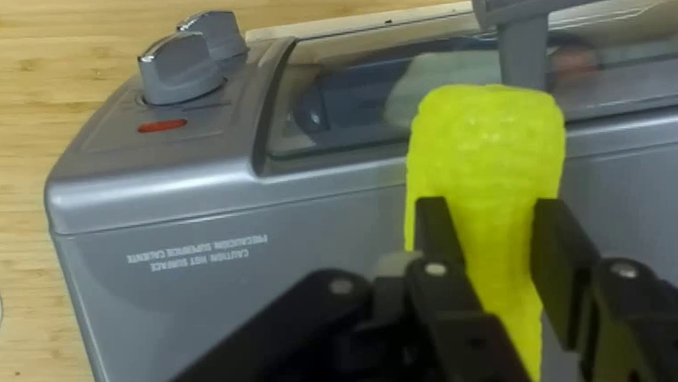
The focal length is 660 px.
[INFO] the surface at (656, 213) range from camera (cm): 21.9
[INFO] farther item, the surface at (425, 202) vs the surface at (630, 124): surface at (630, 124)
[INFO] estimated depth of the surface at (436, 114) (cm): 17.6
[INFO] further back: the surface at (670, 157) or the surface at (631, 31): surface at (631, 31)
[INFO] distance from camera to the surface at (211, 91) (cm): 28.3
[INFO] estimated 3D distance, the surface at (211, 91) to the surface at (425, 202) (cm): 15.0
